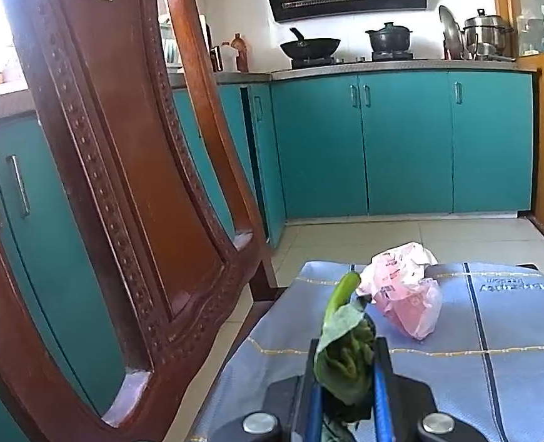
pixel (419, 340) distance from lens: 14.9 inches
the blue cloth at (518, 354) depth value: 12.3 inches
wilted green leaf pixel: (345, 372)
